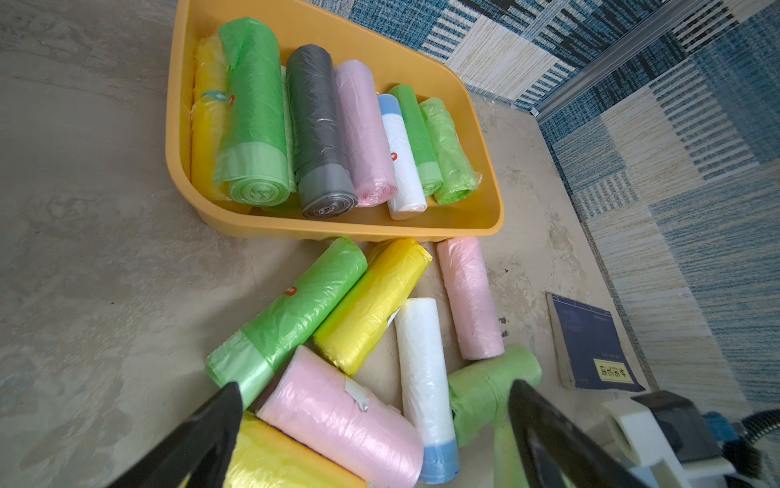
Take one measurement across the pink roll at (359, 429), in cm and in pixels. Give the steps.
True size ≈ 12.7 cm
Edges: (280, 381), (421, 467)
Size in pixels = √((421 - 280)² + (467 - 381)²) = 165 px
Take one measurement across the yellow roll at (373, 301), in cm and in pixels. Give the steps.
True size ≈ 4.2 cm
Edges: (353, 287), (391, 315)
Size in pixels = √((391 - 353)² + (315 - 287)²) = 47 px
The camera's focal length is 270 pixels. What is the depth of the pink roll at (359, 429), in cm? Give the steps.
Depth = focal length × true size / size in pixels = 270 × 12.7 / 165 = 20.8 cm
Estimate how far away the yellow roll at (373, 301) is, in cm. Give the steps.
Depth = focal length × true size / size in pixels = 270 × 4.2 / 47 = 24.1 cm
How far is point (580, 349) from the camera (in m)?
0.425
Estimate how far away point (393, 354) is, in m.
0.284
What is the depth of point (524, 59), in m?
0.550
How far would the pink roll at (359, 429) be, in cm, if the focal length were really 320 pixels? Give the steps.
Depth = focal length × true size / size in pixels = 320 × 12.7 / 165 = 24.6 cm
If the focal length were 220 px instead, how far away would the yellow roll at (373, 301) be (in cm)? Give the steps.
Depth = focal length × true size / size in pixels = 220 × 4.2 / 47 = 19.7 cm
